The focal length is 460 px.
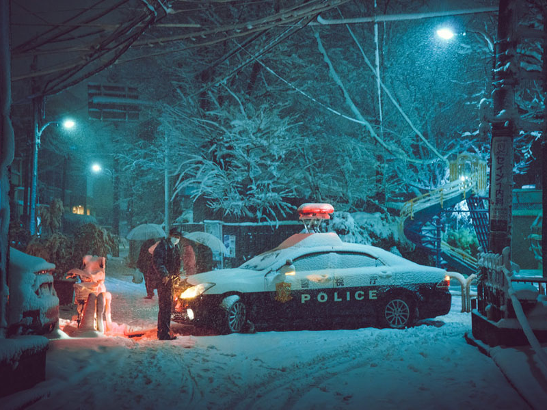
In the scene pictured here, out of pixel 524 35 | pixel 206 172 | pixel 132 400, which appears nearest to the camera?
pixel 132 400

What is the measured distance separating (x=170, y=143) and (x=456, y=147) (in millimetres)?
15623

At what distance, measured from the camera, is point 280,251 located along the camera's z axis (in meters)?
9.36

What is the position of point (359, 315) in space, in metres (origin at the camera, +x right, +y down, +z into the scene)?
(1.63, 2.09, 8.75)

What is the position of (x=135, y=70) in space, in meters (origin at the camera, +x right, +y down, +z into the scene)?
(-7.00, -6.80, 23.48)

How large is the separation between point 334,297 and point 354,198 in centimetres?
1146

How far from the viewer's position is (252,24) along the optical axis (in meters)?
8.68

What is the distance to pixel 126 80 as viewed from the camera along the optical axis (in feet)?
77.6

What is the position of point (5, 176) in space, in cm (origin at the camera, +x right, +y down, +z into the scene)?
(-363, -38, 630)

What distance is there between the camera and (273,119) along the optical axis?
1655 cm

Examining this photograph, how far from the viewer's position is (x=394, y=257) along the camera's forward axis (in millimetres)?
9358

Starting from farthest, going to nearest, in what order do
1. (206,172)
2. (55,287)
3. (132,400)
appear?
1. (206,172)
2. (55,287)
3. (132,400)

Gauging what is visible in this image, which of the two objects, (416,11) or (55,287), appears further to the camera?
(416,11)

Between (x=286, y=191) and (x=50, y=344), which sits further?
(x=286, y=191)

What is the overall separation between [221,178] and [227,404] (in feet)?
42.6

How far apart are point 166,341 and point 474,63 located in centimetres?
1968

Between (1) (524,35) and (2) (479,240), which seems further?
(2) (479,240)

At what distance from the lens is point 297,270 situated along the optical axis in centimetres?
871

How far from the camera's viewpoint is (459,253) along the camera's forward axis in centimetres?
2211

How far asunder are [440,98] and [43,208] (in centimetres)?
1922

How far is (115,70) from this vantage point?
78.5 ft

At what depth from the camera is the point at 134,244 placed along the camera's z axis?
74.7 feet

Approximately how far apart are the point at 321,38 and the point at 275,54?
2.54 meters
